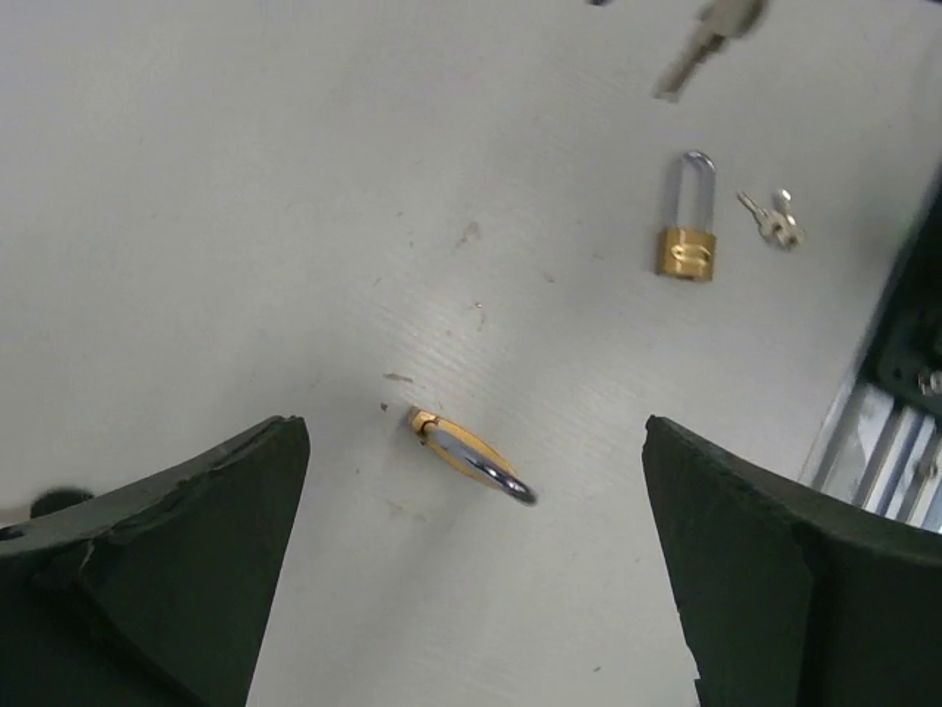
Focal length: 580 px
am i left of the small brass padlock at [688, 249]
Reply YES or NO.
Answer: YES
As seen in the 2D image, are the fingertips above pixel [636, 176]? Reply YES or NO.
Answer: NO
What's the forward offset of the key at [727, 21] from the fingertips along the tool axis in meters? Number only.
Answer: 0.288
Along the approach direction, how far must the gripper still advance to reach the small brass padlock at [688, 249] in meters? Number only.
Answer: 0.168
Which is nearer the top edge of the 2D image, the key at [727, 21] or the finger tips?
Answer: the key at [727, 21]
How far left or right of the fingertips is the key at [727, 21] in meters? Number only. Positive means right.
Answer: 0.147
